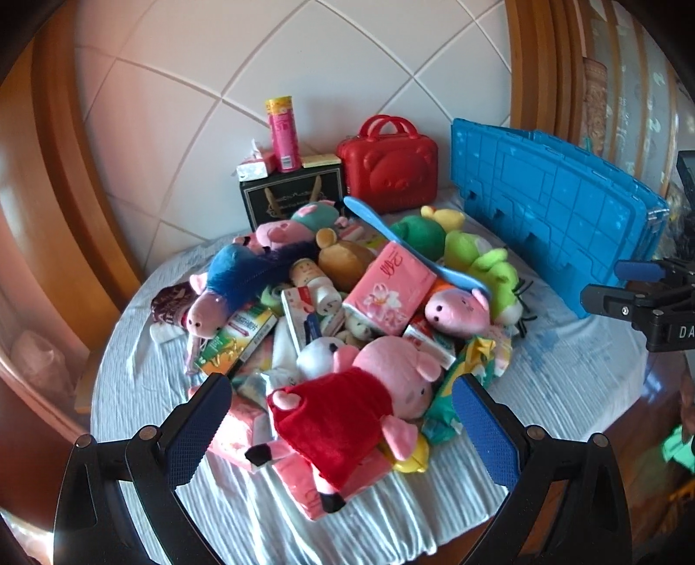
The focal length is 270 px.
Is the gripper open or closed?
It's open.
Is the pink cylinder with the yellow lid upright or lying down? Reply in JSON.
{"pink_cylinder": "upright"}
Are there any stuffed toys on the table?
Yes, there's a pile of stuffed toys on it.
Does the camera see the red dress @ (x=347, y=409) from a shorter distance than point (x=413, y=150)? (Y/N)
Y
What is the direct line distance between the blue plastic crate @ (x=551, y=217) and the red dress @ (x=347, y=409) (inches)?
20.2 inches
